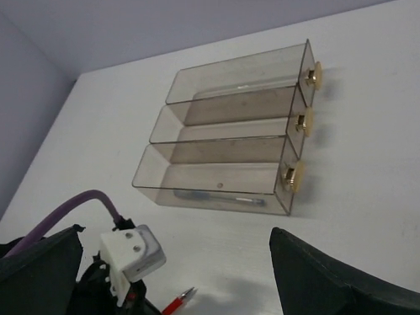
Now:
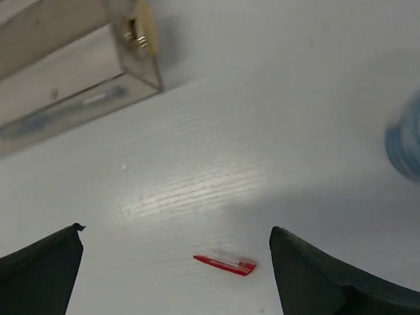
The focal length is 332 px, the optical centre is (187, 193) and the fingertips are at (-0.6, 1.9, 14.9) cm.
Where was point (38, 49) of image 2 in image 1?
[225, 158]
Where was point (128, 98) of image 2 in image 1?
[265, 209]
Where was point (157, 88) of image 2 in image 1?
[287, 212]
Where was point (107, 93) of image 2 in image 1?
[253, 200]
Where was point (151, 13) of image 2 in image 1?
[304, 169]
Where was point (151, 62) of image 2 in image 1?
[290, 195]
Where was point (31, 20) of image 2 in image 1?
[231, 142]
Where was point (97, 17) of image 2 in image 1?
[271, 156]
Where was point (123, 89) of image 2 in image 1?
[264, 202]
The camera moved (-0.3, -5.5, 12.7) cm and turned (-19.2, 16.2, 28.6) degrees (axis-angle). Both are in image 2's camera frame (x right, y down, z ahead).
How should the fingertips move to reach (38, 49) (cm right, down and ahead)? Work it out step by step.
In image 1: (225, 158)
Lens distortion: small
Without the rotation = (225, 158) rotated by (19.2, -16.2, -28.6) degrees = (78, 48)
Shift in x = 78 − 38 = 40 px
Pixels from centre = 78 − 187 = -109 px
Depth = (focal length × move right − pixels from centre × move ahead) ÷ shift = (332 × (-0.3) − (-109) × 12.7) ÷ 40 = (-99.6 − (-1384.3)) ÷ 40 = 1284.7 ÷ 40 = 32.1 cm
Right of the camera ≈ -14.6 cm
Down from the camera ≈ -14.1 cm
Offset = (right, down, depth) − fingertips = (-14.6, -14.1, 32.1) − (-0.6, 1.9, 14.9) = (-14.0, -16.0, 17.2) cm
Is that point where the fingertips would close? no
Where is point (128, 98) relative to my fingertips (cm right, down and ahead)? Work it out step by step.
In image 1: (265, 209)
Lens distortion: small
Without the rotation = (265, 209) rotated by (19.2, -16.2, -28.6) degrees = (144, 82)
Shift in x = 144 − 128 = 16 px
Pixels from centre = 144 − 187 = -43 px
Depth = (focal length × move right − pixels from centre × move ahead) ÷ shift = (332 × (-0.3) − (-43) × 12.7) ÷ 16 = (-99.6 − (-546.1)) ÷ 16 = 446.5 ÷ 16 = 27.9 cm
Right of the camera = (x − centre x) × depth ÷ focal length = (128 − 187) × 27.9 ÷ 332 = -5.0 cm
Down from the camera = (y − centre y) × depth ÷ focal length = (98 − 193) × 27.9 ÷ 332 = -8.0 cm
Offset = (right, down, depth) − fingertips = (-5.0, -8.0, 27.9) − (-0.6, 1.9, 14.9) = (-4.4, -9.9, 13.0) cm
Is that point where the fingertips would close? no
